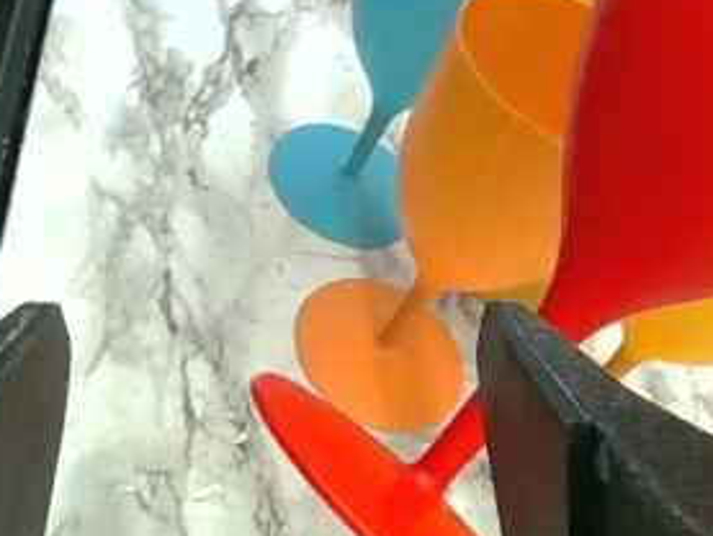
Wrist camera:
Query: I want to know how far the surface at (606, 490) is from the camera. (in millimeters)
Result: 89 mm
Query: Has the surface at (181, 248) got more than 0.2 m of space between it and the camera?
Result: yes
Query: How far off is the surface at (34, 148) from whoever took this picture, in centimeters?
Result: 46.9 cm
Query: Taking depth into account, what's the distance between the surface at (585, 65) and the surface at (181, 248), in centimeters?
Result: 28.0 cm
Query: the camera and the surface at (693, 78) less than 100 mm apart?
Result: no
